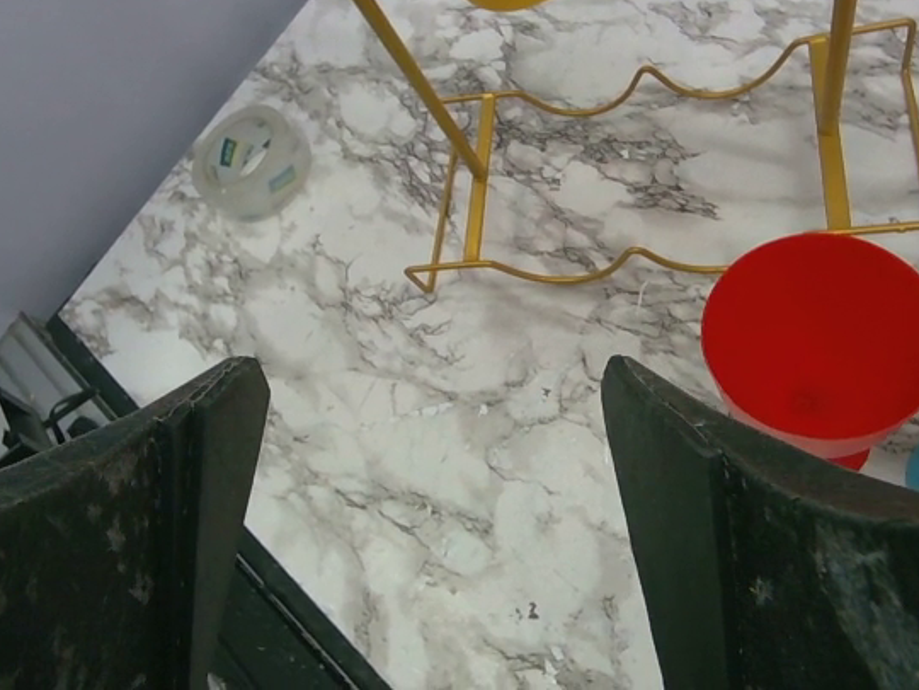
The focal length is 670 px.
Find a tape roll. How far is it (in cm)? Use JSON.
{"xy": [252, 162], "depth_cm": 67.9}
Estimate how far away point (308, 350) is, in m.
0.56
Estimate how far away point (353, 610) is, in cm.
44.8
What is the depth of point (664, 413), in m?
0.10
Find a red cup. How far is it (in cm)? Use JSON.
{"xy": [827, 345], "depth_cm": 28.6}
